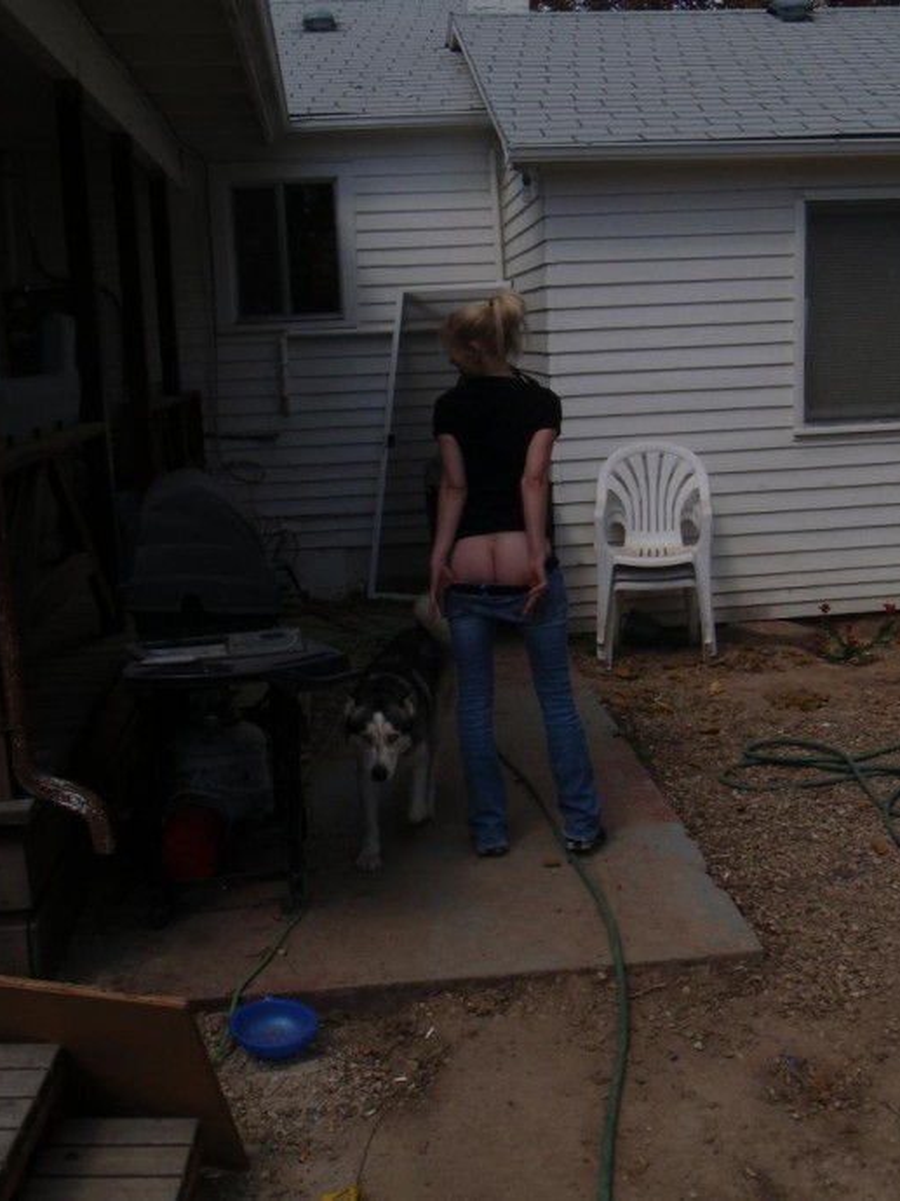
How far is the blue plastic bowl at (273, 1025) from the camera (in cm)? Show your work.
Edge pixels: (228, 1029), (319, 1029)
True size ≈ 22.9 cm
Apparent size = 319 - 228 = 91 px
Focal length ≈ 1350 px
Distance = focal length × true size / apparent size = 1350 × 22.9 / 91 = 339.7 cm
